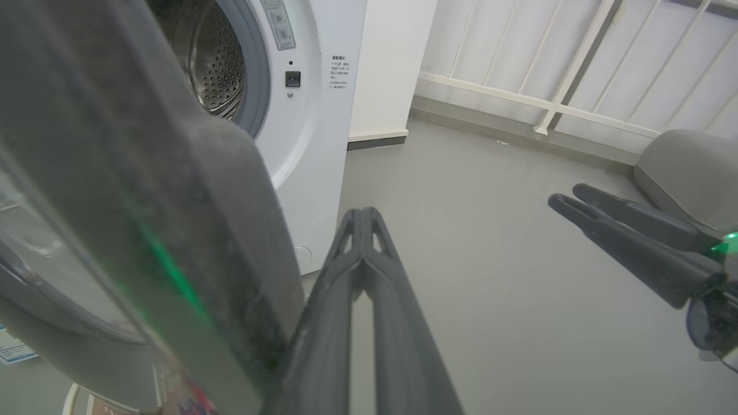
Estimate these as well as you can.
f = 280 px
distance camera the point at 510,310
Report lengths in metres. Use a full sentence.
In this image, the depth of the point at 510,310 is roughly 0.73 m.

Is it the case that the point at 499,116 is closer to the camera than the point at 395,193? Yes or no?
no

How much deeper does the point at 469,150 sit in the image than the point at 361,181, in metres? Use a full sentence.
Taking the point at 361,181 as the reference, the point at 469,150 is farther away by 0.39 m.

